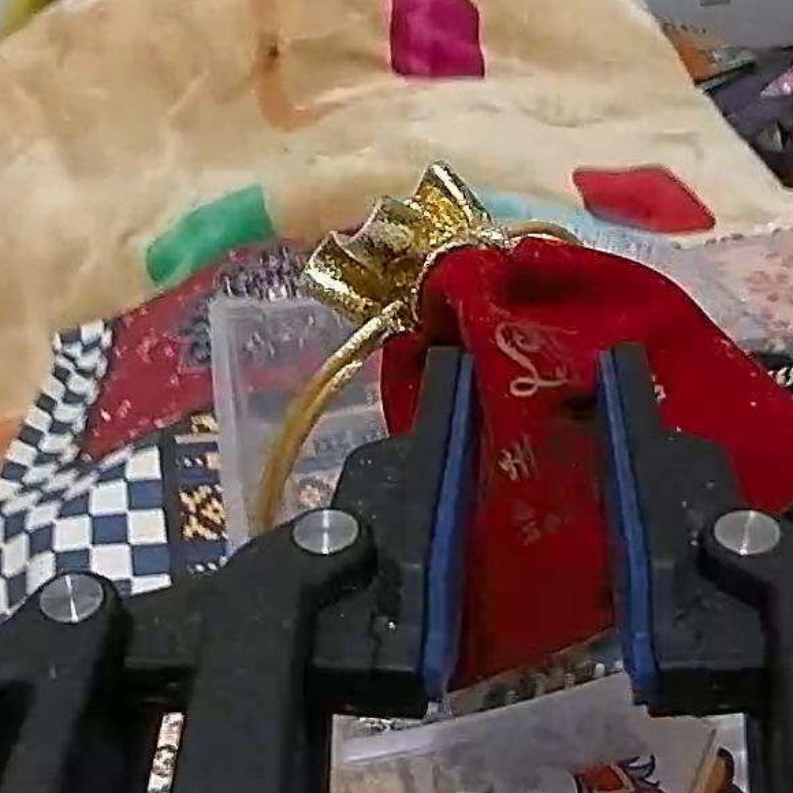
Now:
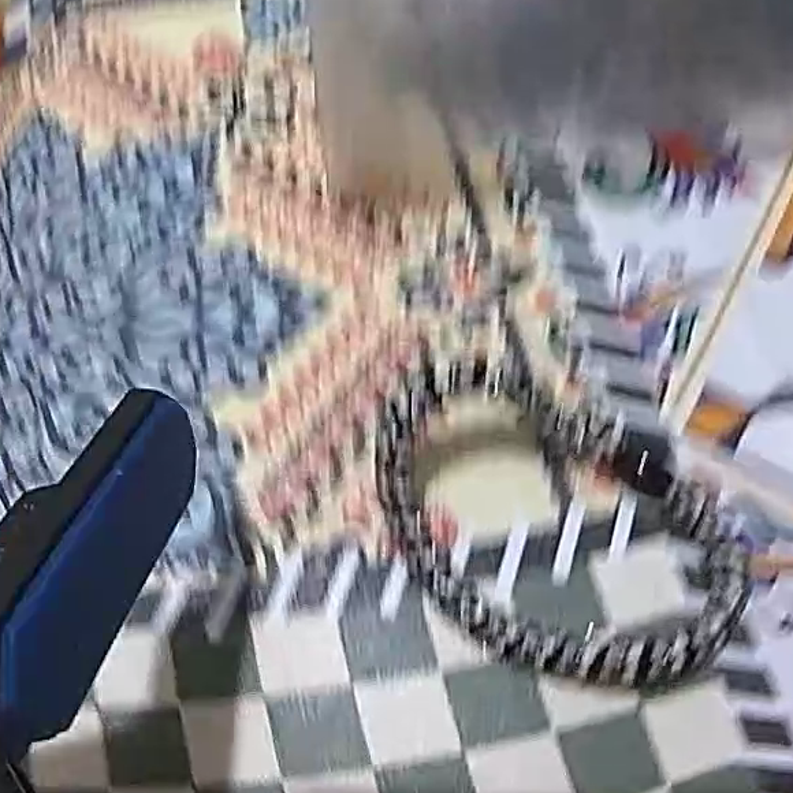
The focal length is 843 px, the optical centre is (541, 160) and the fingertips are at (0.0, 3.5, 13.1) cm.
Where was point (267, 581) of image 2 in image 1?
out of view
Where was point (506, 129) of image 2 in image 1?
[453, 786]
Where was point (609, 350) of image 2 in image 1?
out of view
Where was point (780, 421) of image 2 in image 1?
out of view
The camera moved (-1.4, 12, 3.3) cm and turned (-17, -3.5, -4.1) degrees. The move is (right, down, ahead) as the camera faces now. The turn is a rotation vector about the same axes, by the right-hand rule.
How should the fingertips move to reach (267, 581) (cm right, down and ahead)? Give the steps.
Match in image 1: out of view, so can't triangulate
Estimated depth ≈ 12.8 cm
Right of the camera ≈ -4.8 cm
Down from the camera ≈ 7.3 cm
Offset = (right, down, depth) - fingertips = (-4.8, 7.3, 12.8) - (0.0, 3.5, 13.1) = (-4.8, 3.8, -0.3) cm
Is that point where the fingertips would close? no
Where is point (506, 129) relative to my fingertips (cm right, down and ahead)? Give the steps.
Match in image 1: (453, 786)
Lens distortion: too large to triangulate
Estimated depth ≈ 19.4 cm
Right of the camera = (x - centre x) × depth / focal length = (506 - 541) × 19.4 / 843 = -0.8 cm
Down from the camera = (y - centre y) × depth / focal length = (129 - 160) × 19.4 / 843 = -0.7 cm
Offset = (right, down, depth) - fingertips = (-0.8, -0.7, 19.4) - (0.0, 3.5, 13.1) = (-0.8, -4.2, 6.3) cm
Is that point where the fingertips would close? no
